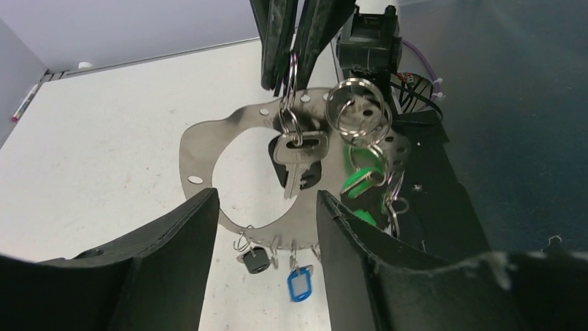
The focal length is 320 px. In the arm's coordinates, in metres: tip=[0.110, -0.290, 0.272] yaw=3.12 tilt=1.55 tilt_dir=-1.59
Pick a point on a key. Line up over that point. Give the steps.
Key: at (297, 157)
Where the gripper would land: (317, 316)
Offset right in the image ≈ 0.018 m, ignoring height (the point only appears left of the landing spot because of the viewpoint)
Offset up in the image ≈ 0.003 m
Image right, in the arm's axes = (cos(yaw), sin(yaw)) = (cos(3.12), sin(3.12)) = (-1.000, 0.022)
Image up, in the arm's axes = (-sin(yaw), cos(yaw)) = (-0.022, -1.000)
Move = offset right * image right + offset up * image up = 0.018 * (-1.000, 0.022) + 0.003 * (-0.022, -1.000) = (-0.018, -0.003) m
Target = tip + move = (0.110, -0.290) + (-0.018, -0.003) = (0.092, -0.293) m
Distance to move = sqrt((-0.018)^2 + (-0.003)^2) = 0.018 m
Lined up already (within 0.02 m)? 0.018 < 0.02, so yes
